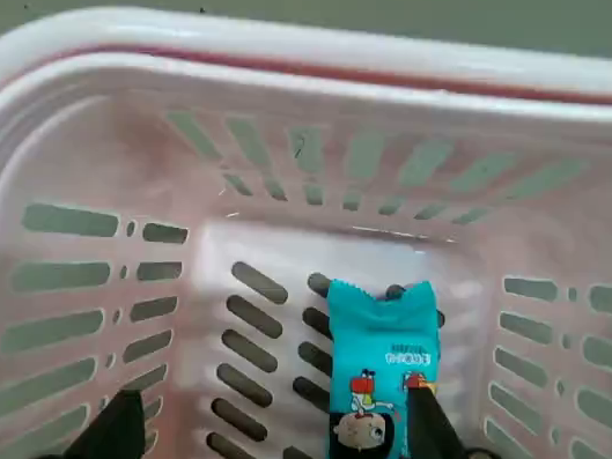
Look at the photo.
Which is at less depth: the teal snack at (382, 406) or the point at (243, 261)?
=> the teal snack at (382, 406)
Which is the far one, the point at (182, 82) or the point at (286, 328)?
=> the point at (286, 328)
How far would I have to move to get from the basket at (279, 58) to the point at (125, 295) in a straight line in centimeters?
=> 12.0 centimeters
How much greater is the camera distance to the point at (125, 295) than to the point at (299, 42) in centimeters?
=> 8.3 centimeters
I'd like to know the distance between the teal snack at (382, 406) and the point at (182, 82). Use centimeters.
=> 15.9 centimeters
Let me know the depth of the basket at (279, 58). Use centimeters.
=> 8.8 centimeters
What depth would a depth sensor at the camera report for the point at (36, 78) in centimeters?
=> 9.3 centimeters
